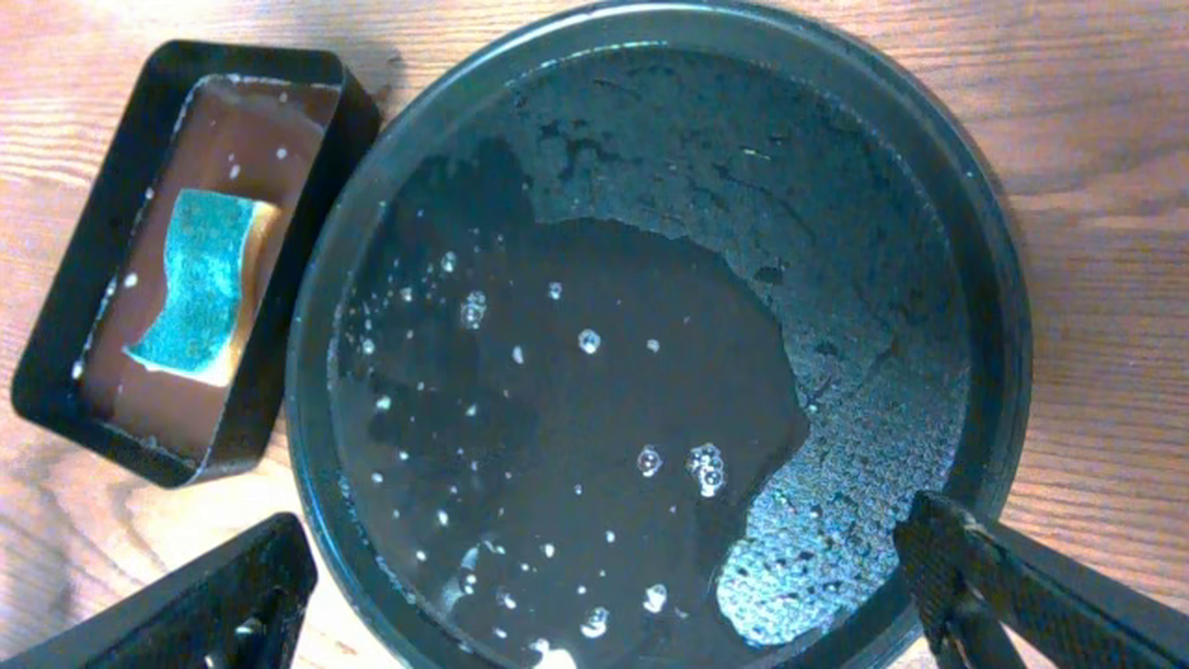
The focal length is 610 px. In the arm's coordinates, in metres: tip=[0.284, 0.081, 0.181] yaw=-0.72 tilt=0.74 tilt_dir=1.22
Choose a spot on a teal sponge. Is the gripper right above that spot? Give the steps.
Teal sponge: pixel (201, 279)
Going straight down, the gripper lands at: (720, 513)
Gap right in the image ≈ -0.305 m
Gap up in the image ≈ 0.132 m
Image right, in the arm's axes = (cos(yaw), sin(yaw)) = (cos(-0.72), sin(-0.72)) = (0.752, -0.659)
Image up, in the arm's axes = (-sin(yaw), cos(yaw)) = (0.659, 0.752)
Move = gap right × image right + gap up × image up = -0.305 × (0.752, -0.659) + 0.132 × (0.659, 0.752) = (-0.142, 0.300) m
Goal = tip + move = (0.284, 0.081) + (-0.142, 0.300) = (0.142, 0.381) m
Length of the move = √((-0.142)² + 0.300²) = 0.332 m
Lined up (within 0.02 m)? 0.332 ≥ 0.02, so no
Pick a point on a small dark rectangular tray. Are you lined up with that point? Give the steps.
Small dark rectangular tray: pixel (261, 138)
Going straight down, the gripper lands at: (720, 513)
Gap right in the image ≈ -0.295 m
Gap up in the image ≈ 0.238 m
Image right, in the arm's axes = (cos(yaw), sin(yaw)) = (cos(-0.72), sin(-0.72)) = (0.752, -0.659)
Image up, in the arm's axes = (-sin(yaw), cos(yaw)) = (0.659, 0.752)
Move = gap right × image right + gap up × image up = -0.295 × (0.752, -0.659) + 0.238 × (0.659, 0.752) = (-0.065, 0.373) m
Goal = tip + move = (0.284, 0.081) + (-0.065, 0.373) = (0.219, 0.454) m
Length of the move = √((-0.065)² + 0.373²) = 0.379 m
Lined up (within 0.02 m)? 0.379 ≥ 0.02, so no
